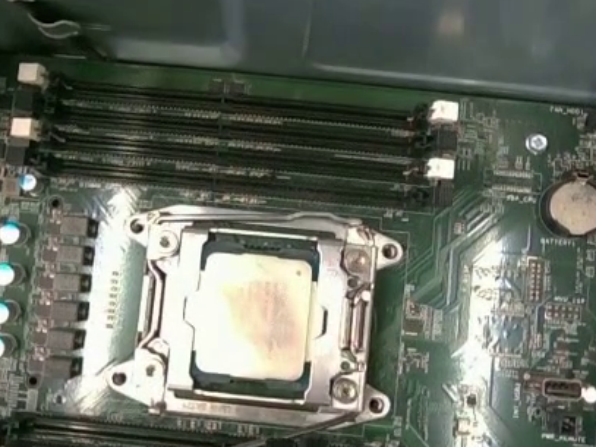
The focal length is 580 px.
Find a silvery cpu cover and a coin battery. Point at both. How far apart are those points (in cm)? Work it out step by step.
Silvery cpu cover: pixel (347, 309), depth ~ 20.7 cm
Coin battery: pixel (574, 205), depth ~ 21.0 cm
Gap across the image ~ 9.1 cm
Depth gap = 21.0 - 20.7 = 0.3 cm
Total distance = sqrt(gap across the image**2 + depth gap**2) = sqrt(9.1**2 + 0.3**2) = 9.1 cm
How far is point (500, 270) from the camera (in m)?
0.21
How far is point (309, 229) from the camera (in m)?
0.21
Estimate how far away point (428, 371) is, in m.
0.21
